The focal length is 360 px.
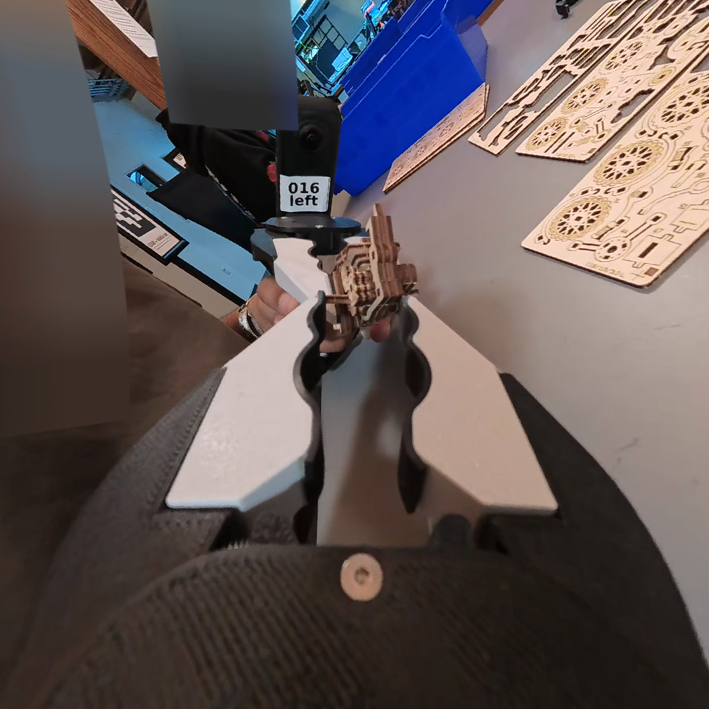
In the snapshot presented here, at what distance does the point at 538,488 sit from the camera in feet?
0.219

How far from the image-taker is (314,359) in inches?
4.14

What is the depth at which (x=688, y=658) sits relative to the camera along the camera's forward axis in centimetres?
4.8

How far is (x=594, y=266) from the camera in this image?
0.181 metres

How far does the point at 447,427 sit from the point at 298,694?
0.161ft

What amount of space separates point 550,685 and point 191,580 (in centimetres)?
4.6

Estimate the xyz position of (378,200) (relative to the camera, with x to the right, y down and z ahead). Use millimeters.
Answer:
(36, -233, 522)

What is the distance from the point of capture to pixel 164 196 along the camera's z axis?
1.215 metres

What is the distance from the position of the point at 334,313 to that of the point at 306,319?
5.1 cm

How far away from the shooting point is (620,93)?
0.234 meters

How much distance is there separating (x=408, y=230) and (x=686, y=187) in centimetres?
25.0

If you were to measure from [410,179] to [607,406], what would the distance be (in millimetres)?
414

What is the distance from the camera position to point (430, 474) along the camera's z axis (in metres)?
0.071

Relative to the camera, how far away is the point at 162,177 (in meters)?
4.773

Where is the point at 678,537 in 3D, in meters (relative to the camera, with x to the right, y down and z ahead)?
(0.100, 0.056, 0.113)

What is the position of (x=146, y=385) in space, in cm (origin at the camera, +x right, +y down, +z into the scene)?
(-14.8, 2.1, 26.3)

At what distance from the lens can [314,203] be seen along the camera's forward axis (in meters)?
0.285

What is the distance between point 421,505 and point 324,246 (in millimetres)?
213
